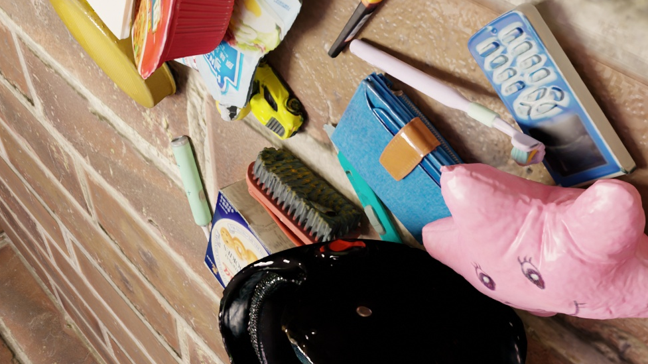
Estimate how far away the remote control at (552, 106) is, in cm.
38.5
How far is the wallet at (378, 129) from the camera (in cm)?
51.4
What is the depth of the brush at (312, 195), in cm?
65.5
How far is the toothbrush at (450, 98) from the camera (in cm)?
44.5
